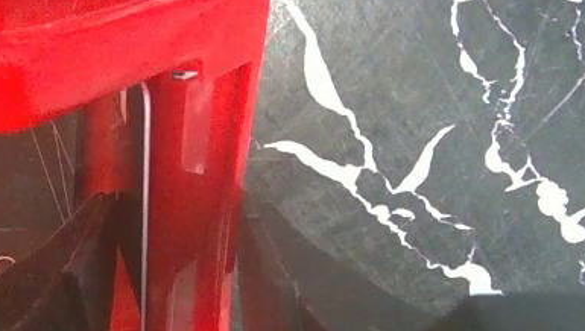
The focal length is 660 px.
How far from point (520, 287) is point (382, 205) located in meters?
0.06

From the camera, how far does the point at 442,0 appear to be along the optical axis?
0.555ft

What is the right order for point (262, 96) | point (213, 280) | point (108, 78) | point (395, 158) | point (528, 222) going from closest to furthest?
point (108, 78), point (213, 280), point (262, 96), point (395, 158), point (528, 222)

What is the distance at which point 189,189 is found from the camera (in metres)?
0.13

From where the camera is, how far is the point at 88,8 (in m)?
0.12

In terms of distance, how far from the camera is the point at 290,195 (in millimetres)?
184

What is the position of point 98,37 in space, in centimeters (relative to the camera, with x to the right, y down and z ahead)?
(-2.7, -1.7, 8.6)

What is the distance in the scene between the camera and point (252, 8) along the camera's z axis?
0.12 m

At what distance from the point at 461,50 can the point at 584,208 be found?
2.86 inches

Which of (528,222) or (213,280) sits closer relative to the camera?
(213,280)

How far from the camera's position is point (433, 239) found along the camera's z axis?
0.676 ft

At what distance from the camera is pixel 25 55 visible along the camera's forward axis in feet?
0.25

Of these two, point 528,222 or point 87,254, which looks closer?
point 87,254

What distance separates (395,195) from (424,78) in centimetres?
3.5

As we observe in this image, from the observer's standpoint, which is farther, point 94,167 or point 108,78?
point 94,167

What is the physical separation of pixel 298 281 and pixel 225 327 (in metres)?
0.07

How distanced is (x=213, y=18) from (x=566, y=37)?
112mm

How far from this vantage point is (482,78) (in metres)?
0.18

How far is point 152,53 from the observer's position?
0.10 m

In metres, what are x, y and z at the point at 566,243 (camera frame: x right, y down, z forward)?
(0.083, 0.024, 0.222)

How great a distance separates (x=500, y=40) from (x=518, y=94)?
1.8 cm

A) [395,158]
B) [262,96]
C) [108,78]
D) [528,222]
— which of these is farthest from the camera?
[528,222]

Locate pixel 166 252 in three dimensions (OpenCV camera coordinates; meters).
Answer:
(-0.026, 0.018, 0.132)
